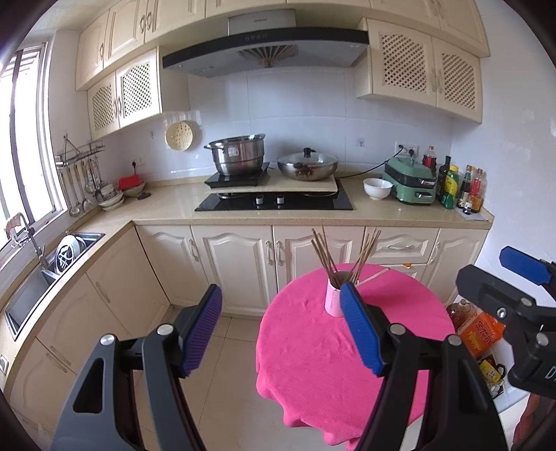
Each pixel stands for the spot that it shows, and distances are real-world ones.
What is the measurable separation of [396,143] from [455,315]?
115.7cm

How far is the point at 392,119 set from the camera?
109.0 cm

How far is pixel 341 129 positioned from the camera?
1.183 metres

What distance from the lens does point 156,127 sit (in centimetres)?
127.0

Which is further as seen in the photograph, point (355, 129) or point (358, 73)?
point (355, 129)

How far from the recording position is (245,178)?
1.020 metres

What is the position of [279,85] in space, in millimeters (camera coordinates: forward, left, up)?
(1082, 0, 894)

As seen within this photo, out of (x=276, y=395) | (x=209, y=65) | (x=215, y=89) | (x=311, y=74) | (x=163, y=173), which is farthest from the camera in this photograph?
(x=163, y=173)

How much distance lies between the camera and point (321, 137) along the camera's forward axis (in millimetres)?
1229

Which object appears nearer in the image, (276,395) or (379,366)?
(379,366)

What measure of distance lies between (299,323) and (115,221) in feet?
3.833

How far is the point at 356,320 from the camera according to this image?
0.297 feet

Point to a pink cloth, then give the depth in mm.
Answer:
(313, 350), 464 mm

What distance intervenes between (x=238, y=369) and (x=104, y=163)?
1753 mm

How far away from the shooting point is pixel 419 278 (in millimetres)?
996

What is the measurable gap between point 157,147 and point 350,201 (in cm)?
142.3

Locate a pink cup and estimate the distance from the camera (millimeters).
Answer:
(333,301), 528 millimeters

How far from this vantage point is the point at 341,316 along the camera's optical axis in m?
0.546

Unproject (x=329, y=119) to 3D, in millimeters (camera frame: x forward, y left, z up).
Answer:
(1162, -303, 693)
